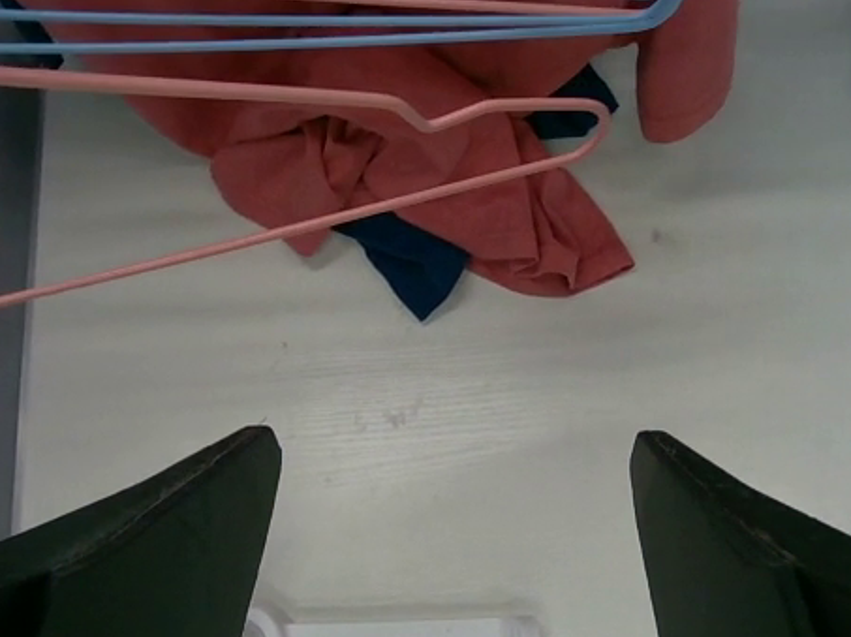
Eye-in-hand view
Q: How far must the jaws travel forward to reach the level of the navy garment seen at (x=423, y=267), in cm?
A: ~30.3 cm.
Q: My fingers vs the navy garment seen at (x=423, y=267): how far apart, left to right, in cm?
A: 3.5 cm left.
